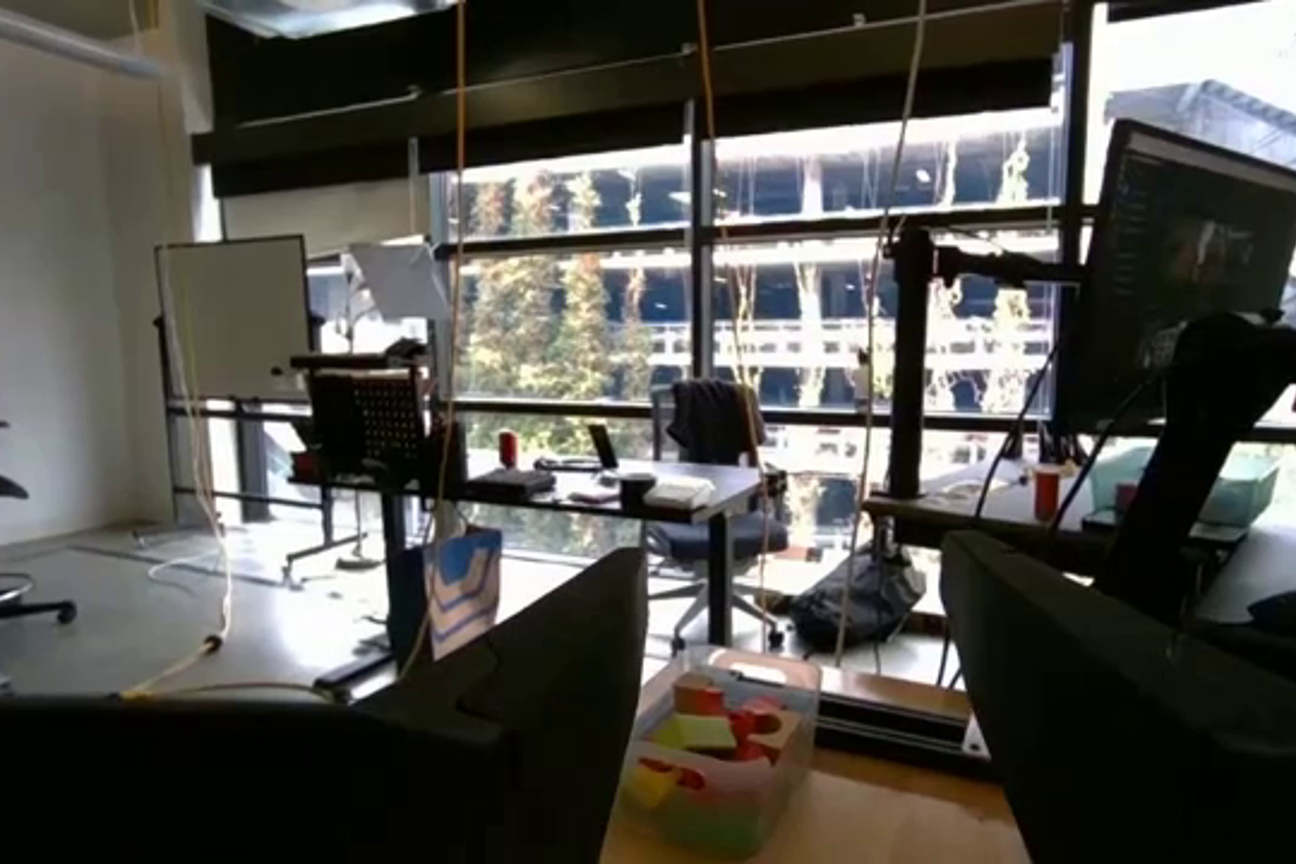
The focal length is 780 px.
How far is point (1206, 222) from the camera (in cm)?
100.3
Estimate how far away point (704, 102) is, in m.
3.371
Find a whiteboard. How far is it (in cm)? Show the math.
Location: (229, 284)
Edges: (230, 243), (240, 396)
Span in the image = √((240 − 230)² + (396 − 243)²) = 153 px
True span ≈ 71.1 cm
Depth = focal length × true span ÷ span in the image = 780 × 71.1 ÷ 153 = 362.5 cm
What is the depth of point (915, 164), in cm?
327.9
